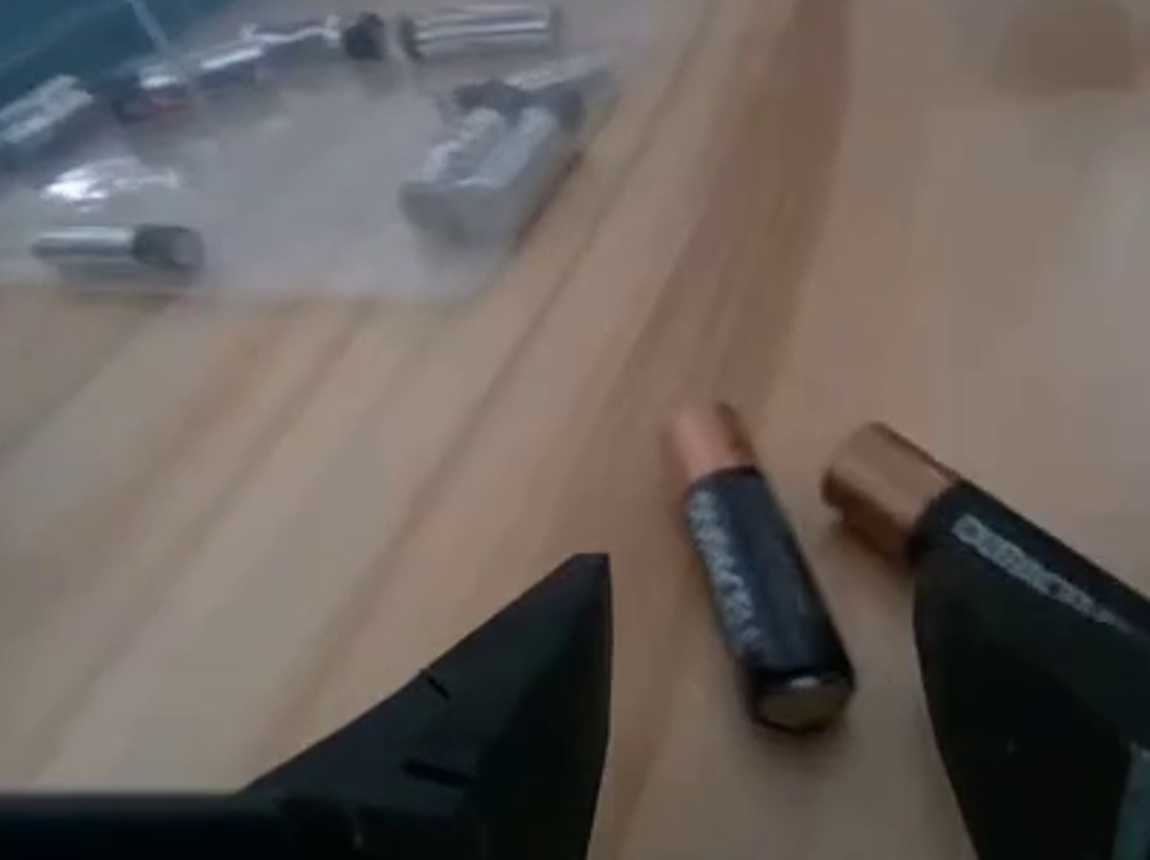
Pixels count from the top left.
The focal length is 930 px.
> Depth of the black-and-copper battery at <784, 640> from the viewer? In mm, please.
111 mm.
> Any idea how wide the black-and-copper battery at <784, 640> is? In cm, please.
1.2 cm.
